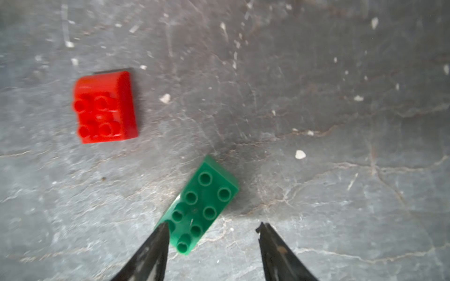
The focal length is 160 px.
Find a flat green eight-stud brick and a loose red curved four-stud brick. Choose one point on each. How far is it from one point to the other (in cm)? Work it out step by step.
Flat green eight-stud brick: at (199, 206), depth ≈ 10.6 cm
Loose red curved four-stud brick: at (104, 107), depth ≈ 10.6 cm
Difference in the image plane ≈ 8.9 cm
Depth difference = 10.6 - 10.6 = 0.0 cm
Total distance = √(difference in the image plane² + depth difference²) = √(8.9² + 0.0²) = 8.9 cm
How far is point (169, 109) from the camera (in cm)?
12.3
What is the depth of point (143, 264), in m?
0.06
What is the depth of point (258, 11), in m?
0.11
